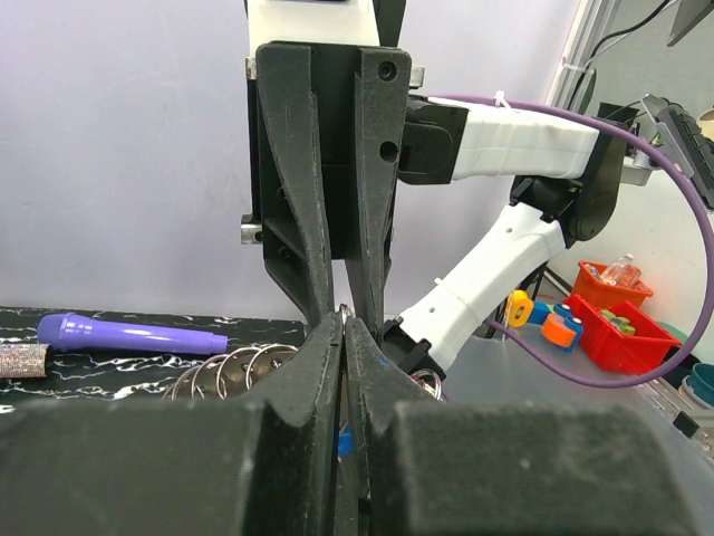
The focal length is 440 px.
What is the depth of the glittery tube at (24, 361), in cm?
50.9
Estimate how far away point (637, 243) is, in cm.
243.9
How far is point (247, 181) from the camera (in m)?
0.622
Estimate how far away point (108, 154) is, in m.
0.576
